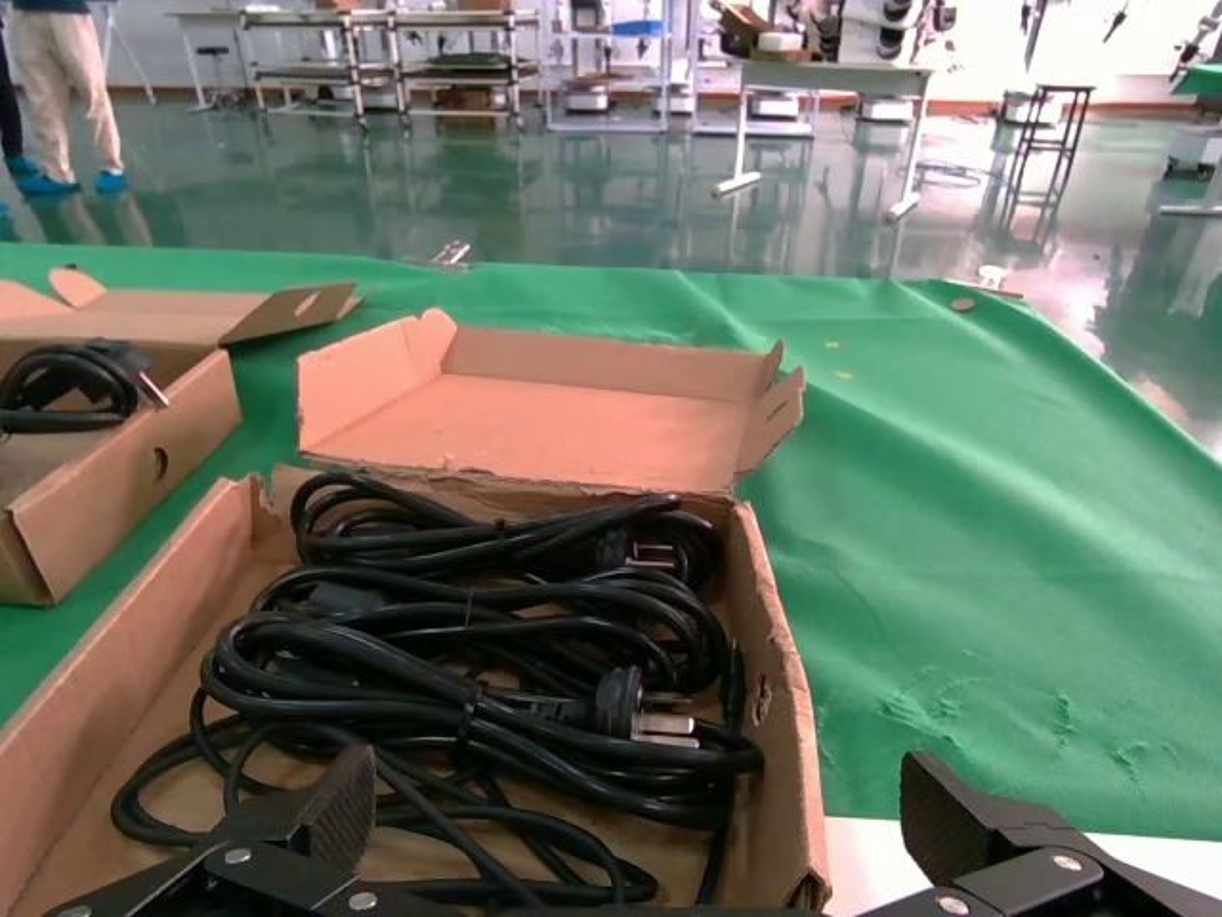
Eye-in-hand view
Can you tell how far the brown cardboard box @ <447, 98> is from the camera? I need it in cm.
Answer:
403.3 centimetres
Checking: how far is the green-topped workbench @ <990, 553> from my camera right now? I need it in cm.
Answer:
37.5 centimetres
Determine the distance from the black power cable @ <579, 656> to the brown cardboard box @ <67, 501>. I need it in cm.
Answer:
24.7 centimetres
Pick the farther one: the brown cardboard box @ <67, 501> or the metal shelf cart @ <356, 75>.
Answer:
The metal shelf cart
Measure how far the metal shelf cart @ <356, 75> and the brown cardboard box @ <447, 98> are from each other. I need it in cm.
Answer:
47.6 centimetres
